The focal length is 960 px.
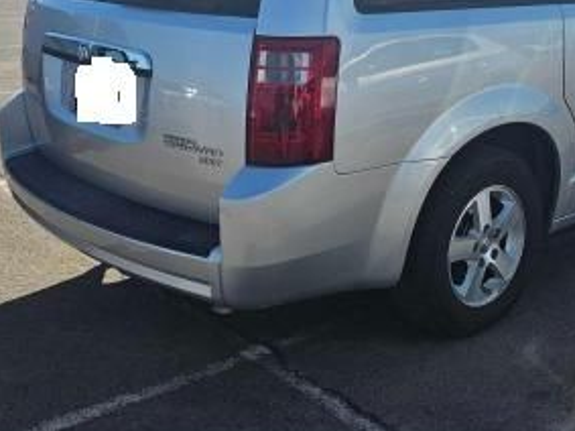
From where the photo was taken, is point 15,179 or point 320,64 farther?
point 15,179

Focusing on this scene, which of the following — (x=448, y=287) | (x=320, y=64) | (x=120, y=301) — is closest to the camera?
(x=320, y=64)

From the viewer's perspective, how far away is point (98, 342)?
3930mm

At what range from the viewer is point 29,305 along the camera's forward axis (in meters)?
4.31

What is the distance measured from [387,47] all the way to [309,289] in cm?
86

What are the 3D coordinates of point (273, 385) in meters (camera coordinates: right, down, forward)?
(-0.05, 0.61, 3.54)

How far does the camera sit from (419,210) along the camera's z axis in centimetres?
344

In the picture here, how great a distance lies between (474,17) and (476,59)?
159 millimetres

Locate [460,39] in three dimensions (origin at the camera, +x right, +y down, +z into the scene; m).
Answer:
(0.62, -0.63, 3.38)

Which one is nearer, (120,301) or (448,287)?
(448,287)

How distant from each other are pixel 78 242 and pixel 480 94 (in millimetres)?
1590

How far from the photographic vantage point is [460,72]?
3393mm

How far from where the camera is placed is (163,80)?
3289 millimetres

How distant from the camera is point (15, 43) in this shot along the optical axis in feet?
40.0

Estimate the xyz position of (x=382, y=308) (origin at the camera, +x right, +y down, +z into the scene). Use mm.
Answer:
(411, 394, 4116)

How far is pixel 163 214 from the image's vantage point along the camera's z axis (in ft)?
11.4

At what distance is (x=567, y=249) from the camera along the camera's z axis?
4830 mm

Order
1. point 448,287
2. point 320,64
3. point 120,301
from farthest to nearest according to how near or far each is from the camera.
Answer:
point 120,301
point 448,287
point 320,64

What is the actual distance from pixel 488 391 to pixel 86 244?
1.56 metres

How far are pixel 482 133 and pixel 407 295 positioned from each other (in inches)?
26.6

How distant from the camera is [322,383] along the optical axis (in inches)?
139

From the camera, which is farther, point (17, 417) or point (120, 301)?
point (120, 301)

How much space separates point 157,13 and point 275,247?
931mm
